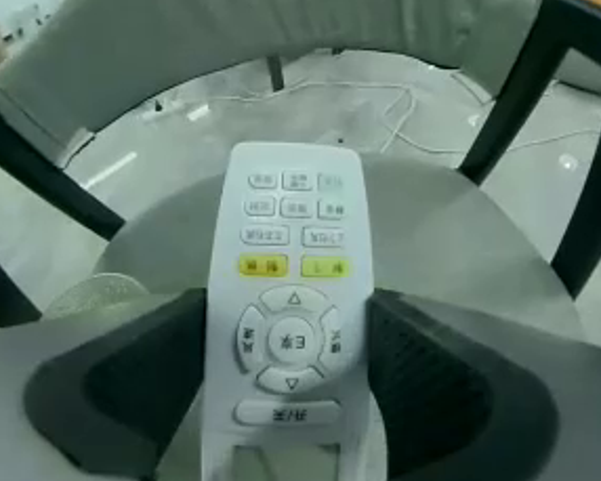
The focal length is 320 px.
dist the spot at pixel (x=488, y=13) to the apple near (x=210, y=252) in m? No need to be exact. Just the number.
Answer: apple not visible
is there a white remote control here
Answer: yes
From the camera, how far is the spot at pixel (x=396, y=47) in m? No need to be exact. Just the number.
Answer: 0.30
